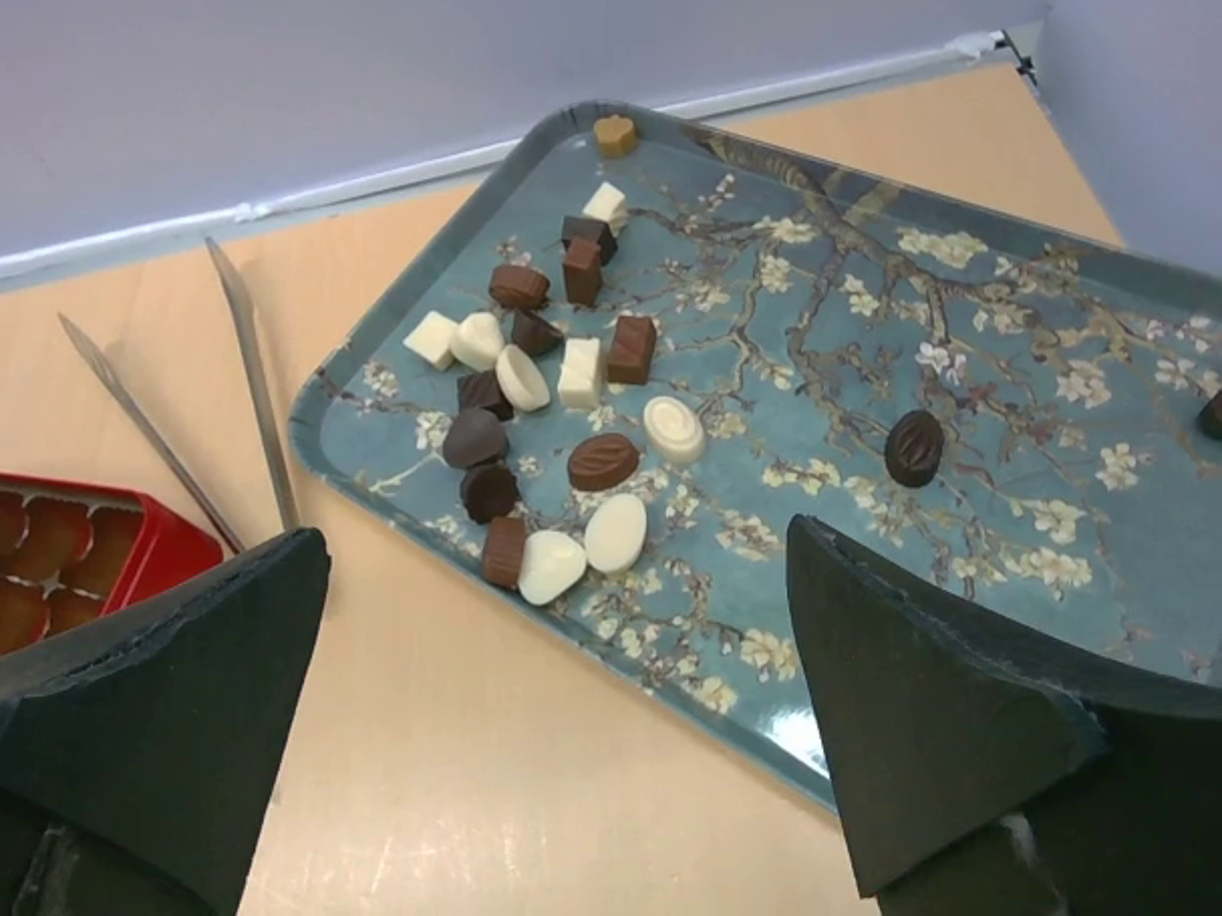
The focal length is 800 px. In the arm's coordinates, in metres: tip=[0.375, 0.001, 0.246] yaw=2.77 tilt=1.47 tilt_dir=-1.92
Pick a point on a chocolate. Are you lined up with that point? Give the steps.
Chocolate: at (914, 443)
Spot straight below the gripper: (679, 772)
Offset right in the image ≈ 0.118 m
Offset up in the image ≈ 0.127 m
Image right, in the arm's axes = (cos(yaw), sin(yaw)) = (cos(2.77), sin(2.77)) = (-0.932, 0.363)
Image up, in the arm's axes = (-sin(yaw), cos(yaw)) = (-0.363, -0.932)
Move = offset right · image right + offset up · image up = 0.118 · (-0.932, 0.363) + 0.127 · (-0.363, -0.932) = (-0.156, -0.076) m
Goal = tip + move = (0.375, 0.001) + (-0.156, -0.076) = (0.219, -0.075) m
Length of the move = √((-0.156)² + (-0.076)²) = 0.174 m
Lined up (within 0.02 m)? 0.174 ≥ 0.02, so no
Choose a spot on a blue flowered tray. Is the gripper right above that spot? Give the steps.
Blue flowered tray: at (826, 300)
Spot straight below the gripper: (679, 772)
Offset right in the image ≈ 0.096 m
Offset up in the image ≈ 0.226 m
Image right, in the arm's axes = (cos(yaw), sin(yaw)) = (cos(2.77), sin(2.77)) = (-0.932, 0.363)
Image up, in the arm's axes = (-sin(yaw), cos(yaw)) = (-0.363, -0.932)
Move = offset right · image right + offset up · image up = 0.096 · (-0.932, 0.363) + 0.226 · (-0.363, -0.932) = (-0.172, -0.176) m
Goal = tip + move = (0.375, 0.001) + (-0.172, -0.176) = (0.203, -0.175) m
Length of the move = √((-0.172)² + (-0.176)²) = 0.246 m
Lined up (within 0.02 m)? 0.246 ≥ 0.02, so no
